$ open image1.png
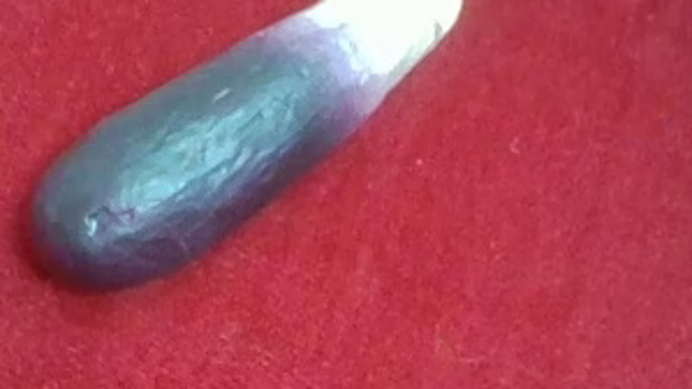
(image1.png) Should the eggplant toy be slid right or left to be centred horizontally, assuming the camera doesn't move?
right
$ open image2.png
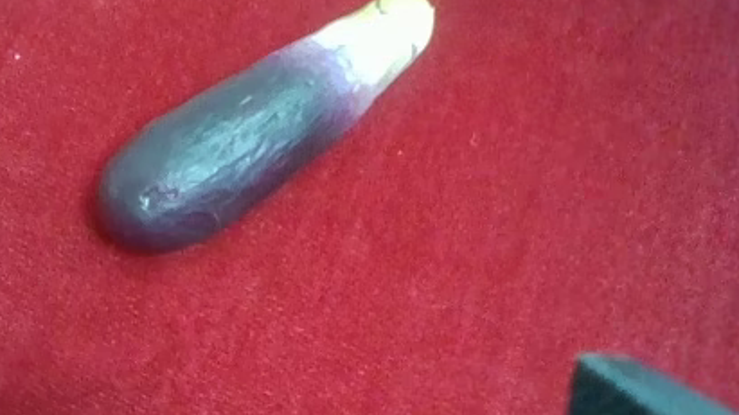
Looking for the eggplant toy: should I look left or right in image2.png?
left
